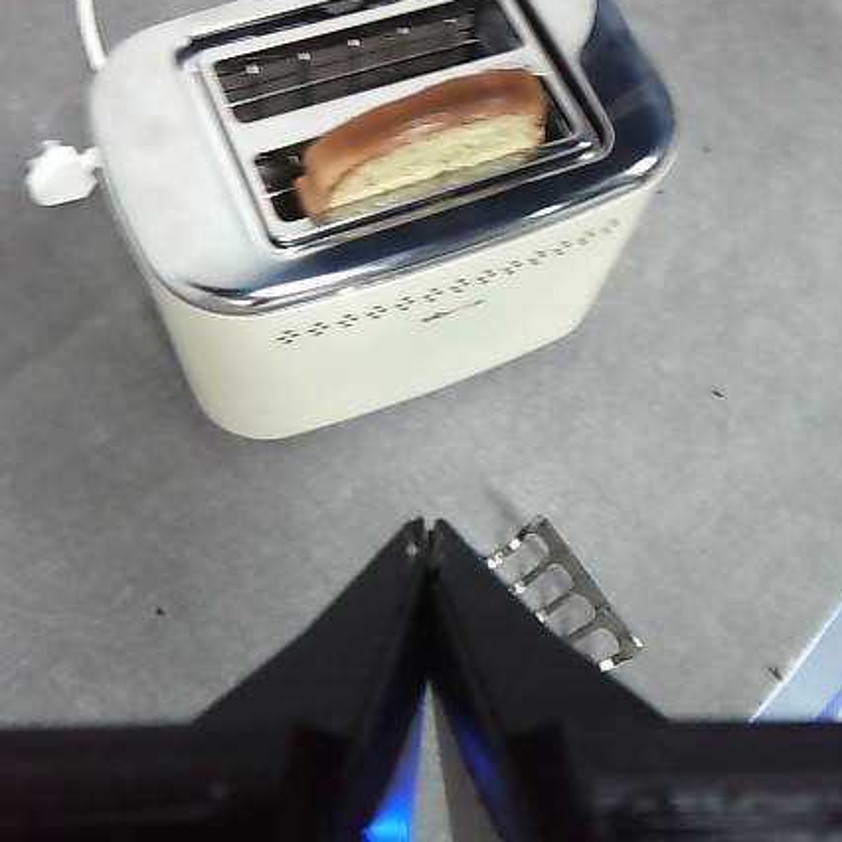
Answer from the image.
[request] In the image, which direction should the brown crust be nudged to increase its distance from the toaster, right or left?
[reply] right
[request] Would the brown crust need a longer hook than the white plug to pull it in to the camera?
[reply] no
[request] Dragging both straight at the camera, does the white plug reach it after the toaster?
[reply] yes
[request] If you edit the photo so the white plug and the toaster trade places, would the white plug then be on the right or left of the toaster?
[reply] right
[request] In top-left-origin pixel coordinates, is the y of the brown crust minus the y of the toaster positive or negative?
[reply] negative
